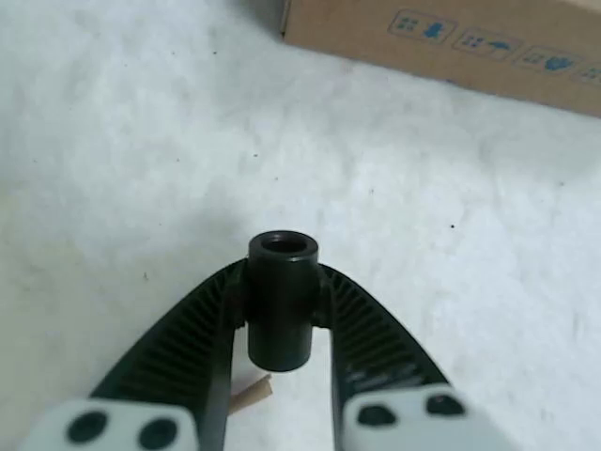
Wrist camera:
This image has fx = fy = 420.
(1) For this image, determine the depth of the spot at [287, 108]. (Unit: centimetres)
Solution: 15.1 cm
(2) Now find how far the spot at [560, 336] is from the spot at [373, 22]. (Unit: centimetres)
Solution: 12.7 cm
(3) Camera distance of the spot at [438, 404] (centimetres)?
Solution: 7.7 cm
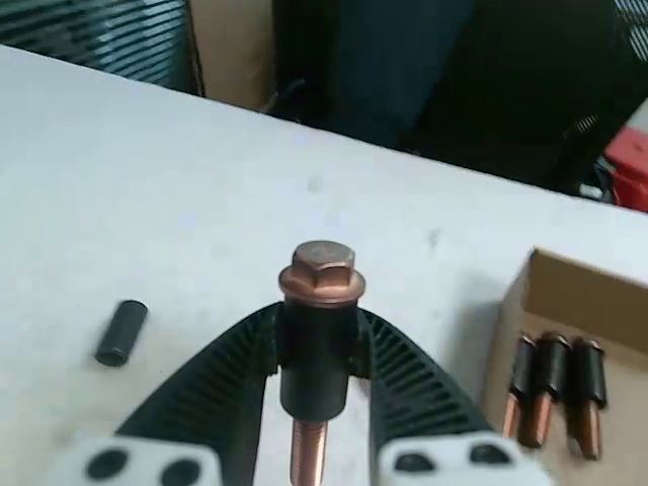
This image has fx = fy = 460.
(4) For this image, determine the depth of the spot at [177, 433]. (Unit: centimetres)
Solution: 8.1 cm
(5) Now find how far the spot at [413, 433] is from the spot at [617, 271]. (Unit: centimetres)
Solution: 32.5 cm
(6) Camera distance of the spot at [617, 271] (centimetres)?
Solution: 34.2 cm
